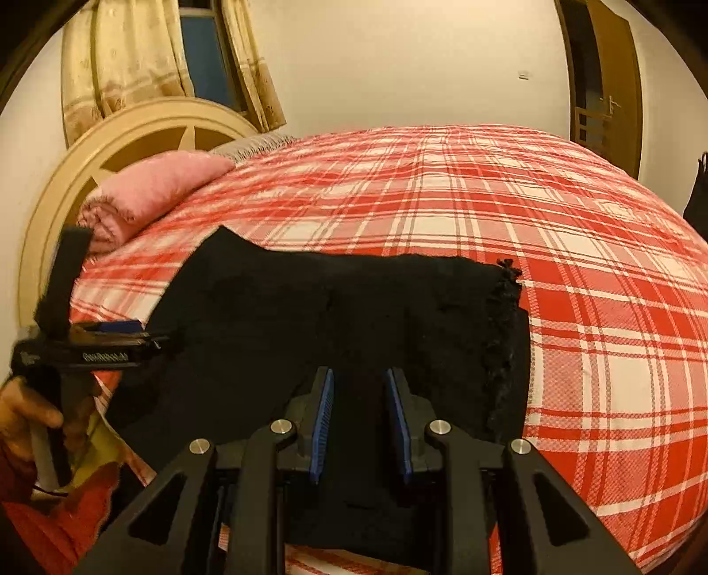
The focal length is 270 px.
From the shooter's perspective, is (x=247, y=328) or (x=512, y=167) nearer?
(x=247, y=328)

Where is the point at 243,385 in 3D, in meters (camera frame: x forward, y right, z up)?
(0.151, -0.069, -0.049)

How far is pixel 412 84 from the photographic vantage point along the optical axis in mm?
1582

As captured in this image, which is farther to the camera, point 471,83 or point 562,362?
point 471,83

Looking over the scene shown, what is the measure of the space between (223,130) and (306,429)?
186.0cm

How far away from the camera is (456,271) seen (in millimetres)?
144

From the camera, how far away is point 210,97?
3.988ft

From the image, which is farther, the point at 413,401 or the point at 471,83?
the point at 471,83

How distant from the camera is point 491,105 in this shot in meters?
1.562

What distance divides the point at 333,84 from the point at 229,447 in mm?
2359

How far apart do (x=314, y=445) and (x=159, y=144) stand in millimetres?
1567

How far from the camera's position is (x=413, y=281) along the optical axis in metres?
0.152

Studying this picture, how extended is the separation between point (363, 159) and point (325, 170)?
0.376ft

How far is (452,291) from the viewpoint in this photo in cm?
13.9

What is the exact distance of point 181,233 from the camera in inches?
18.33

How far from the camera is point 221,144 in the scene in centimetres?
132.3

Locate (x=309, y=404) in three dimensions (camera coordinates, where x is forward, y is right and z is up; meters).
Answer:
(0.086, -0.016, -0.034)

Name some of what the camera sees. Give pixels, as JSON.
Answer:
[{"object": "door", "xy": [606, 76]}]
